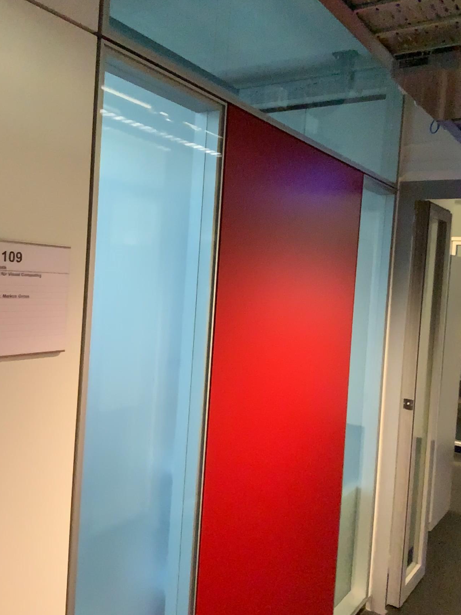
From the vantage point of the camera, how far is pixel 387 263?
286cm

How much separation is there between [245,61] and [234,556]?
2.72 meters

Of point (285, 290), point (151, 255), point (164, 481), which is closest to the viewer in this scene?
point (151, 255)

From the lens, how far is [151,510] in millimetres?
1626

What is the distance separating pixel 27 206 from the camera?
1069 millimetres

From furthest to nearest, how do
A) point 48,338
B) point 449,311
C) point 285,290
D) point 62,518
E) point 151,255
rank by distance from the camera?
point 449,311 > point 285,290 > point 151,255 > point 62,518 > point 48,338

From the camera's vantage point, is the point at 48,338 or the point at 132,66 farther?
the point at 132,66

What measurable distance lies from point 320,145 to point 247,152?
55.9 inches

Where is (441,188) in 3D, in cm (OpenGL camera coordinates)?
(102, 58, -276)

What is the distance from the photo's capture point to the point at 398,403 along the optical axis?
9.62 feet

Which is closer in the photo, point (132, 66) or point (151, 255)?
point (132, 66)

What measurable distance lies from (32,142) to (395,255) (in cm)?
215

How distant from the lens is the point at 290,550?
2.16 metres

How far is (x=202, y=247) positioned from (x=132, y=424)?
513 millimetres

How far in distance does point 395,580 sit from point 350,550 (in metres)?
0.44

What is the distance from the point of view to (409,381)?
2967 mm

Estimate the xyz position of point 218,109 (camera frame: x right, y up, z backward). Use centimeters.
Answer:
(-3, 55, -158)

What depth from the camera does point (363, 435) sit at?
2.93 m

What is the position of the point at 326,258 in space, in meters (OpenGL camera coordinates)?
(0.37, 0.19, -2.21)

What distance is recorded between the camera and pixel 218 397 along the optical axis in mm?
1688

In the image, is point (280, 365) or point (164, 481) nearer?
point (164, 481)

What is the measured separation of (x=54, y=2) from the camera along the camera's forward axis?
107cm

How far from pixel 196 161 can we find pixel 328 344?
3.36ft
